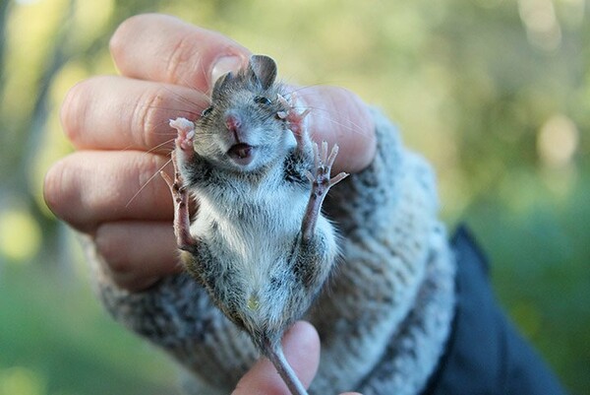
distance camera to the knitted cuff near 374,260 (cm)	29.2
